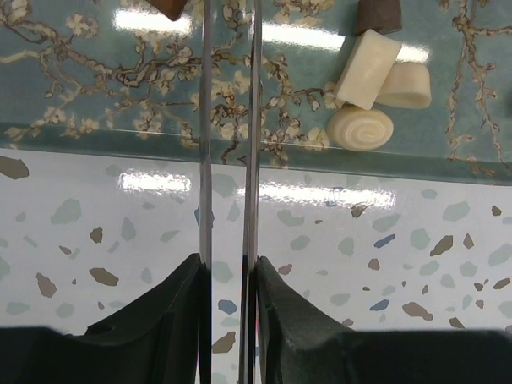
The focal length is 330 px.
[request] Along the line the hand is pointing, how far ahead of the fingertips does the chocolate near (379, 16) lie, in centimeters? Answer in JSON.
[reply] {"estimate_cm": 9.7}
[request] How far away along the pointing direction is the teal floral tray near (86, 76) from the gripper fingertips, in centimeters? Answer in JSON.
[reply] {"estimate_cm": 9.4}
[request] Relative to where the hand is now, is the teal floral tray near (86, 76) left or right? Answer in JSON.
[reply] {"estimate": "left"}
